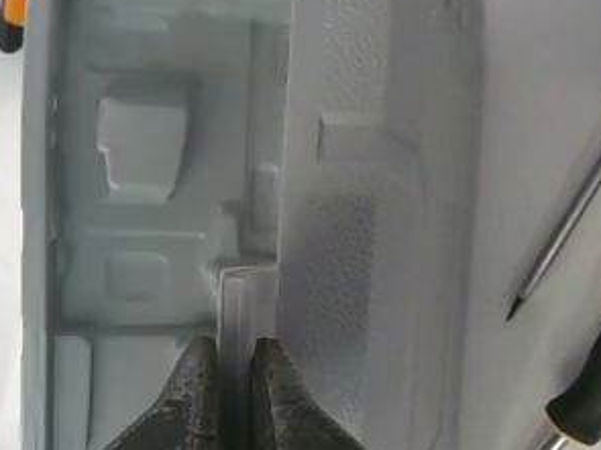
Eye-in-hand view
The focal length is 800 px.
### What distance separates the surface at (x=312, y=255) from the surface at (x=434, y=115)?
About 4.4 cm.

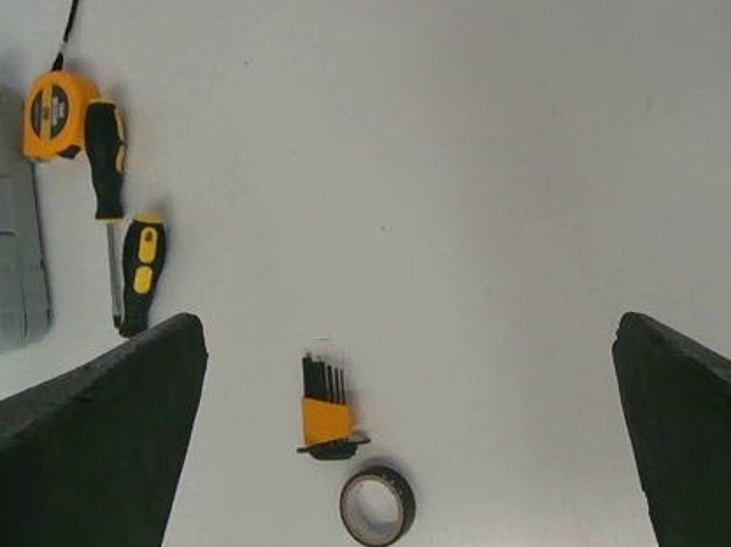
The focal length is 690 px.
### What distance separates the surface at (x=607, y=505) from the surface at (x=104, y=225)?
About 37.6 cm.

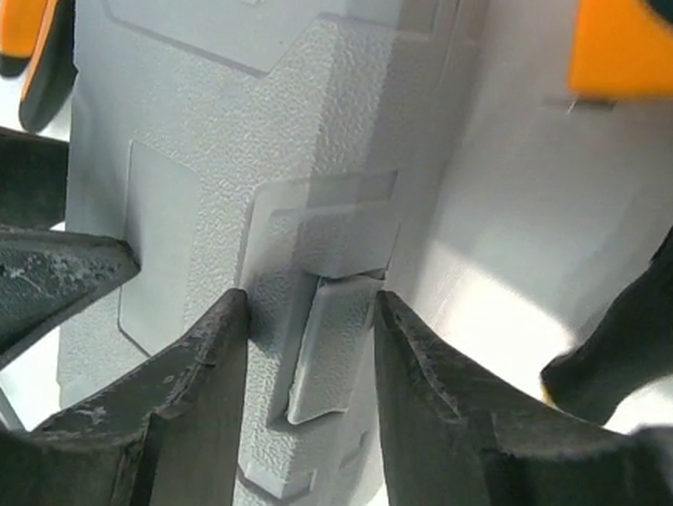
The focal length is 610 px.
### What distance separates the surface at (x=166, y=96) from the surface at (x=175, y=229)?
About 3.5 cm.

